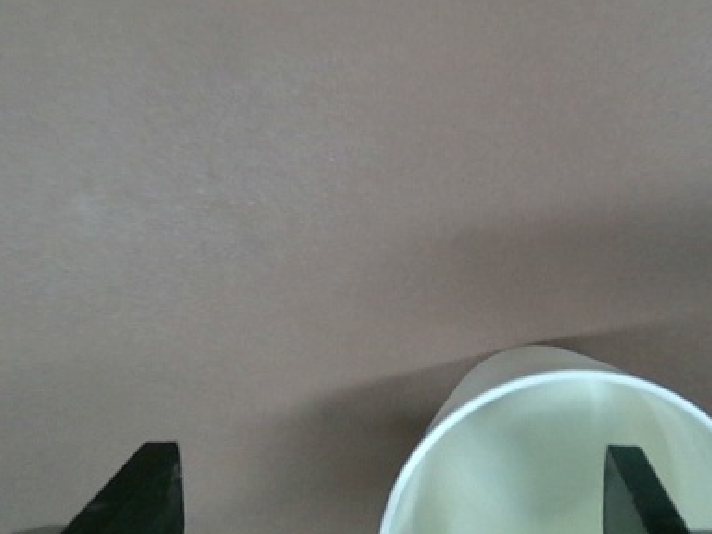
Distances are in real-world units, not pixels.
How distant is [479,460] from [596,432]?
0.037m

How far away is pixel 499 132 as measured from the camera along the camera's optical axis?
216 millimetres

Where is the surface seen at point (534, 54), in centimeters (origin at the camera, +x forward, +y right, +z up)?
(21.3, 5.5, 6.5)

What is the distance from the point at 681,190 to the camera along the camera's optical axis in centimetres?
21.0

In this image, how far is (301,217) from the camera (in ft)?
0.741

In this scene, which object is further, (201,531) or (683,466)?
(201,531)

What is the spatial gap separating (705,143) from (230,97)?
148 mm

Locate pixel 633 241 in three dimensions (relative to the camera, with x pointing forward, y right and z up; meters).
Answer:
(0.213, 0.085, 0.008)

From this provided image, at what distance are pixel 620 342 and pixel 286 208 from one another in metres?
0.111

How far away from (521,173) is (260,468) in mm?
122

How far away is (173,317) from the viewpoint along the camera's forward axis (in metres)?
0.233

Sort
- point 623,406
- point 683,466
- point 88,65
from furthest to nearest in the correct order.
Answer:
point 88,65, point 623,406, point 683,466

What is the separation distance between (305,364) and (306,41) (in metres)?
0.100

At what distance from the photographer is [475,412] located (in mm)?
221

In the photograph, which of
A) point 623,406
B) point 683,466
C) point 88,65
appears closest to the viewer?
point 683,466

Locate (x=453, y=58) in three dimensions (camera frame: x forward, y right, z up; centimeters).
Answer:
(21.6, 3.0, 6.4)

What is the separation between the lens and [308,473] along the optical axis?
0.759ft

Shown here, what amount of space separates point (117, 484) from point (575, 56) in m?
0.168

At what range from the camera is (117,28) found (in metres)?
0.229

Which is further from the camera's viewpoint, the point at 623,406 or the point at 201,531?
the point at 201,531

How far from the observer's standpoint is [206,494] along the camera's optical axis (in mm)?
236

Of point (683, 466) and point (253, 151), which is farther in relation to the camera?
point (253, 151)

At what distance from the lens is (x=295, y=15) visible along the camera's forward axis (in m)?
0.222
